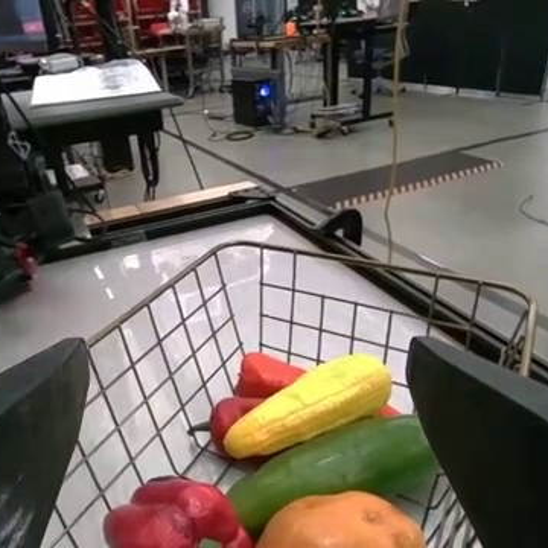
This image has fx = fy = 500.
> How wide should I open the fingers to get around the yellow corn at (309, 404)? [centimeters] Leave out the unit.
3.7
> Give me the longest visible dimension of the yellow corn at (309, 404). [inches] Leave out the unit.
4.7
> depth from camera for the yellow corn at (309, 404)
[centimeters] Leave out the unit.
31.1
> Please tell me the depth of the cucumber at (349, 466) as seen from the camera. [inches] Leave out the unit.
11.6
